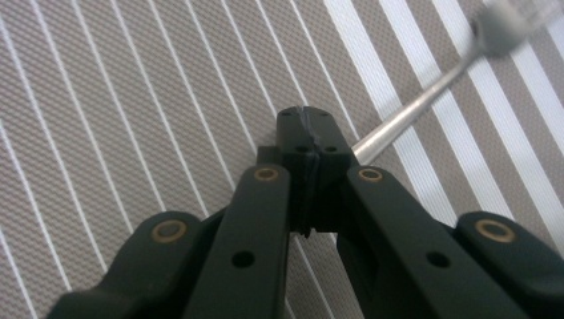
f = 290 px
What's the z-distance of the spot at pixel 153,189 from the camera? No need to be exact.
4 in.
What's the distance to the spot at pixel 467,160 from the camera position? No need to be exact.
5 in.
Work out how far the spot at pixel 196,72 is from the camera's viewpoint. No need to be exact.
4 in.
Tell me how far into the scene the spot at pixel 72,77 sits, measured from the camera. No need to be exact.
4 in.
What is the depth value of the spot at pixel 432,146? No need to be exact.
5 in.
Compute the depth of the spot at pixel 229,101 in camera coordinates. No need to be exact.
4 in.
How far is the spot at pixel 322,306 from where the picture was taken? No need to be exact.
4 in.
